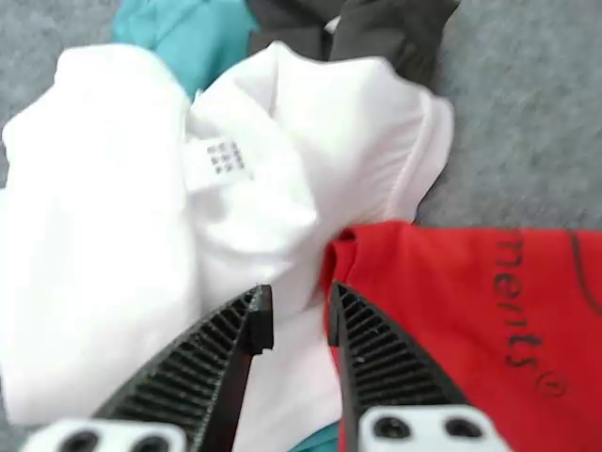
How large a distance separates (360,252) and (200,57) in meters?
0.104

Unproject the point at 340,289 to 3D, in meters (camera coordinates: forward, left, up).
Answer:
(0.124, -0.015, -0.020)

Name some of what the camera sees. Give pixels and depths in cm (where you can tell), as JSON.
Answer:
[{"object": "dark shirt", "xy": [376, 28], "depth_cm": 17.2}, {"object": "teal shirt", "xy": [198, 32], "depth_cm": 17.9}, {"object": "white shirt", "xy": [142, 217]}]

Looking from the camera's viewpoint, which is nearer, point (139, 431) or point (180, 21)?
point (139, 431)

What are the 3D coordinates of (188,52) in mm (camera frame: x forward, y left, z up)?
(179, 42, 71)

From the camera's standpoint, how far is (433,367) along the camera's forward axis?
0.089m

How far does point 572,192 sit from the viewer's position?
0.698 ft

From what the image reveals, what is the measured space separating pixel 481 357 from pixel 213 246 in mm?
130

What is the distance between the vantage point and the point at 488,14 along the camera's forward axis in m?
0.229

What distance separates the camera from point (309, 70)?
157 mm

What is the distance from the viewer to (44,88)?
225mm

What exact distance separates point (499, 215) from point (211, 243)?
0.500ft

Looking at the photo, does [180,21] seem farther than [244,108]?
Yes

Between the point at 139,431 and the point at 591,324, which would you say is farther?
the point at 591,324

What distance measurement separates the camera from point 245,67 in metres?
0.155

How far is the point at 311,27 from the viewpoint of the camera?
6.84 inches

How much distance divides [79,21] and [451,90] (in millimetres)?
201

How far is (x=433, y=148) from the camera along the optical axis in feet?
0.616
